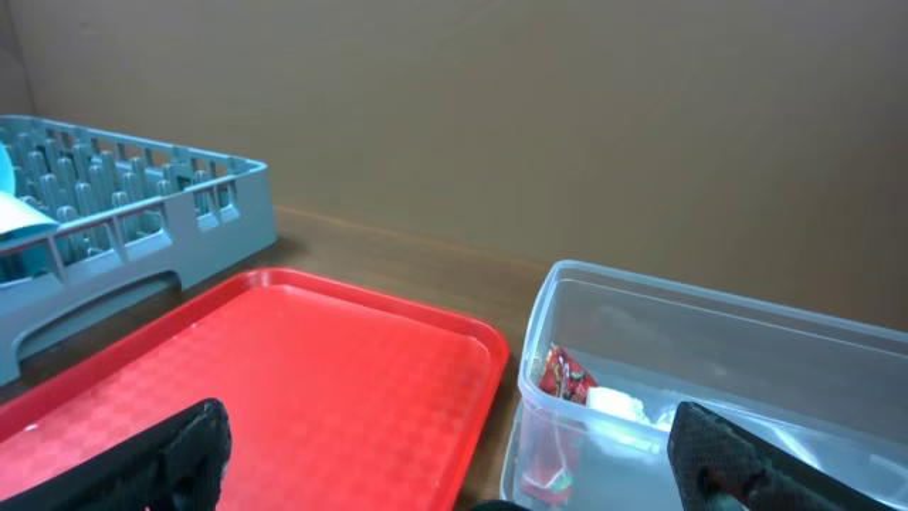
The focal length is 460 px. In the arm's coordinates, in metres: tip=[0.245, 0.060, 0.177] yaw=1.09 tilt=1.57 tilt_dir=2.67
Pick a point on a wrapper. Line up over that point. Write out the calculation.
Wrapper: at (563, 375)
Going straight down, the gripper lands: below the image
Error right in the image ≈ 0.107 m
Error up in the image ≈ 0.227 m
Image right, in the arm's axes = (cos(yaw), sin(yaw)) = (cos(1.09), sin(1.09)) = (0.462, 0.887)
Image up, in the arm's axes = (-sin(yaw), cos(yaw)) = (-0.887, 0.462)
Move = error right · image right + error up · image up = 0.107 · (0.462, 0.887) + 0.227 · (-0.887, 0.462) = (-0.152, 0.200) m
Target = tip + move = (0.245, 0.060) + (-0.152, 0.200) = (0.093, 0.260) m
Length of the move = √((-0.152)² + 0.200²) = 0.251 m
Lined up to begin with (within 0.02 m)? 0.251 ≥ 0.02, so no
